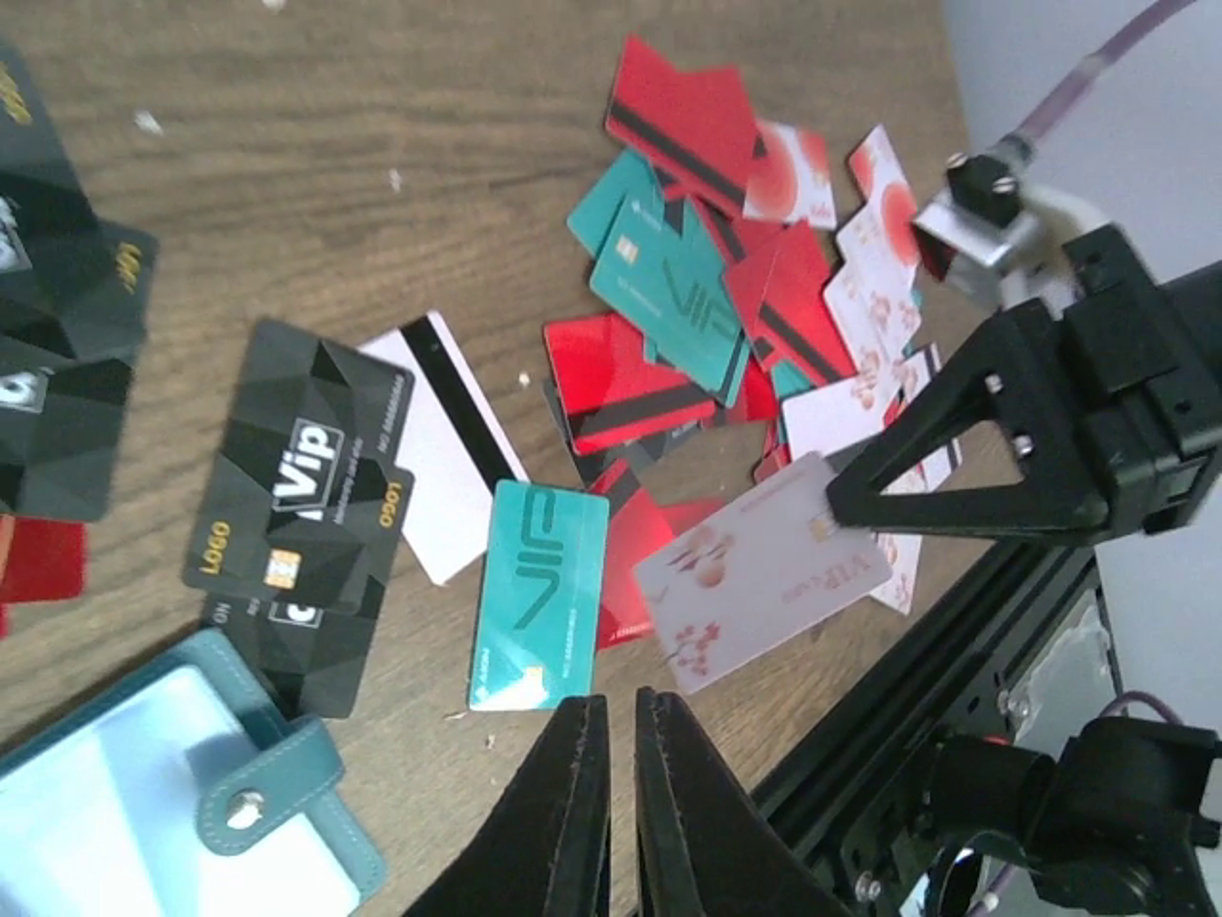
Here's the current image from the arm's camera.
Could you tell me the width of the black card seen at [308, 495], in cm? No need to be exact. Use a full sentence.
Side to side, the width of the black card seen at [308, 495] is about 6 cm.
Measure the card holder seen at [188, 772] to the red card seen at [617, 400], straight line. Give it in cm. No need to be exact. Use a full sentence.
The distance from the card holder seen at [188, 772] to the red card seen at [617, 400] is 20 cm.
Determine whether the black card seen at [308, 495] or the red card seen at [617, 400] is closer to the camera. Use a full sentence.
Comparing the black card seen at [308, 495] with the red card seen at [617, 400], the nearer to the camera is the black card.
